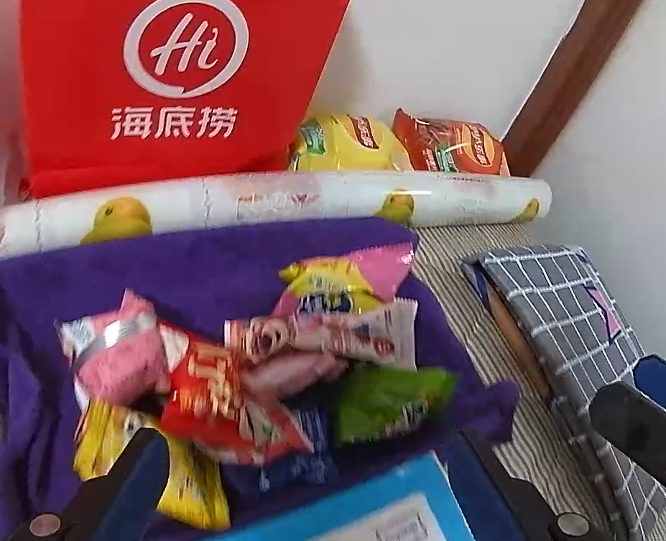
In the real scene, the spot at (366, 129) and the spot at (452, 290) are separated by 7.9in, point to point.
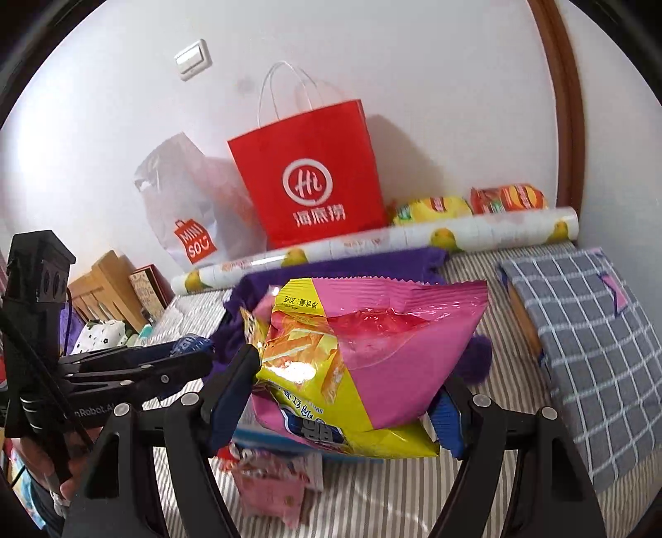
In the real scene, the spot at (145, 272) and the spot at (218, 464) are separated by 30.6in, point to point.
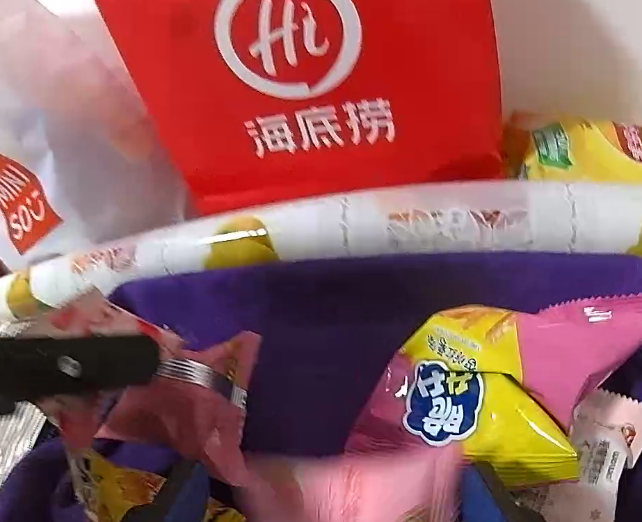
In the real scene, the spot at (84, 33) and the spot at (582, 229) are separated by 15.5in, point to point.
